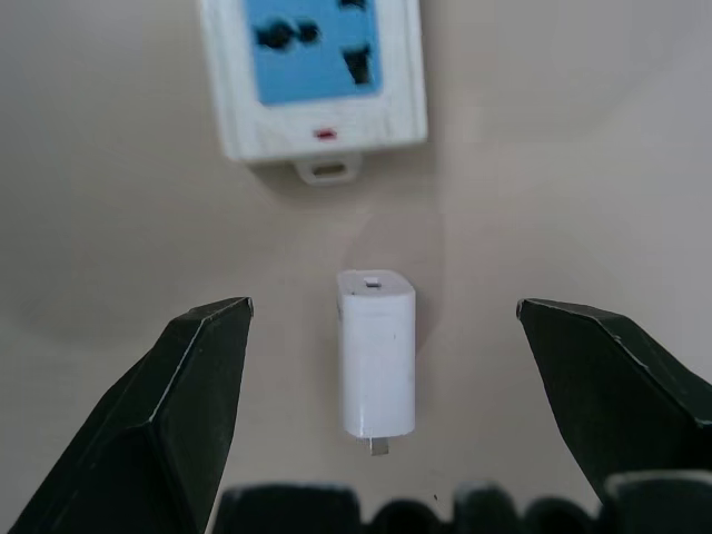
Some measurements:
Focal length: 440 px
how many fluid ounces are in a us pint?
16 fluid ounces
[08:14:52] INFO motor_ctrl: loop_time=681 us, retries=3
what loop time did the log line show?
681 us
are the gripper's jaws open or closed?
they're wide open, with a gap between them.
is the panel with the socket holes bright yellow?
no, the panel with the socket holes is blue.
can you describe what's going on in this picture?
a gripper with two dark jaws is open over a plain, pale surface. a small white charger-like block sits between the jaws, and part of a white power strip with a coloured socket panel shows at the top.
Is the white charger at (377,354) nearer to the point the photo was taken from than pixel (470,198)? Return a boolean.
true
